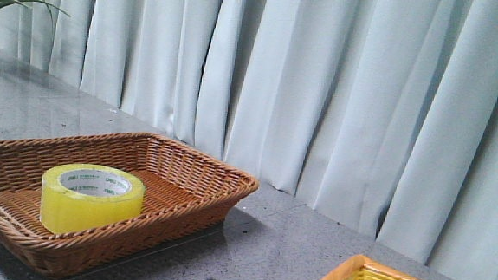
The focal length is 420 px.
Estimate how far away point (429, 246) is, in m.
0.622
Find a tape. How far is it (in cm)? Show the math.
Position in the image: (69, 208)
Edges: (41, 198), (142, 198)
Apparent size = 142 - 41 = 101 px
Physical size: about 10.5 cm
Depth = focal length * physical size / apparent size = 420 * 10.5 / 101 = 43.7 cm
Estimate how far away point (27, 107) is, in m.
0.900
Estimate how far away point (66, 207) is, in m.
0.435
